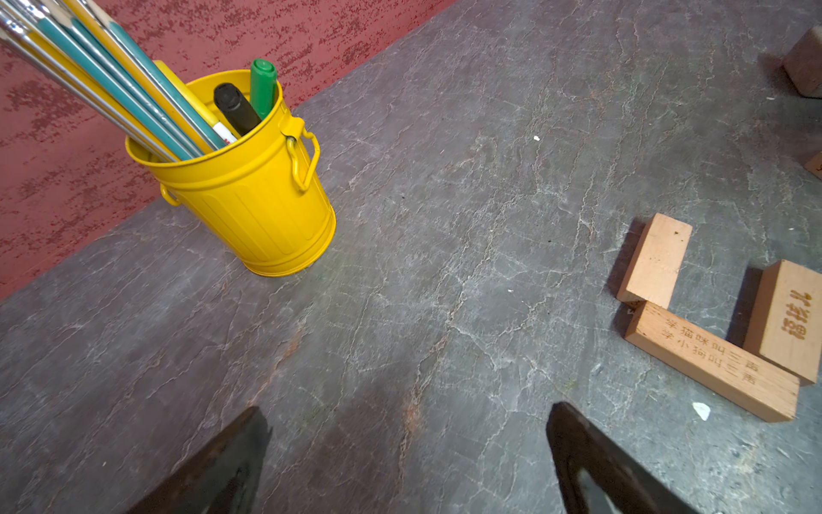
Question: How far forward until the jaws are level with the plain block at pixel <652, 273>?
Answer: 10.9 centimeters

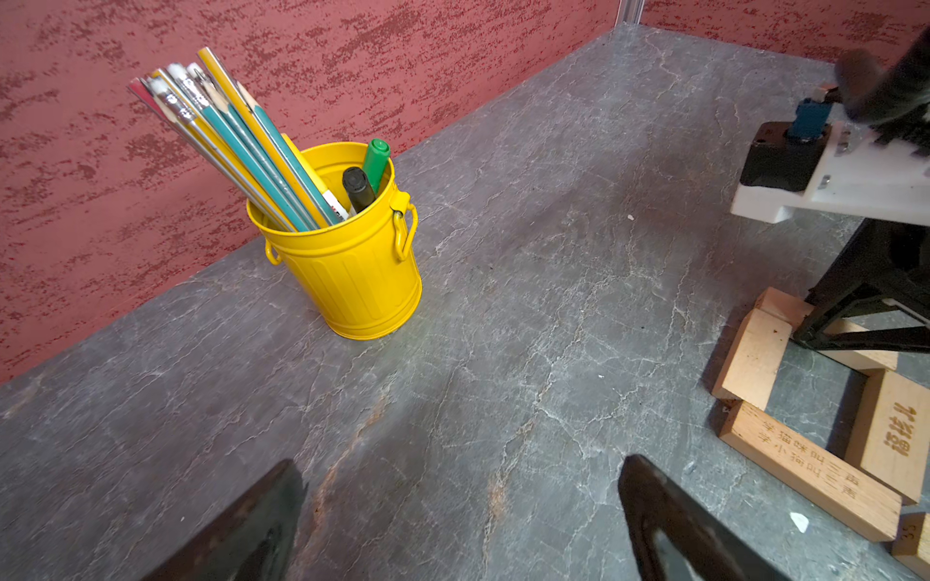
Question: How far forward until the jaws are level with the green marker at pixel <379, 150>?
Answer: 16.2 centimeters

